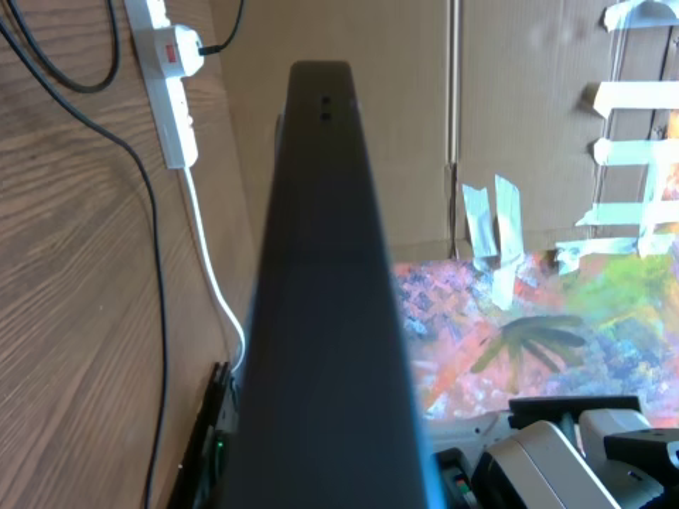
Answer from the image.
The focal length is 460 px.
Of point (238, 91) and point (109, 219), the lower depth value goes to point (109, 219).
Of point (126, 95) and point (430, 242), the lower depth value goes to point (126, 95).
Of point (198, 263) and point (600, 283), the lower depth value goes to point (198, 263).
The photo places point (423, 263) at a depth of 106 centimetres.
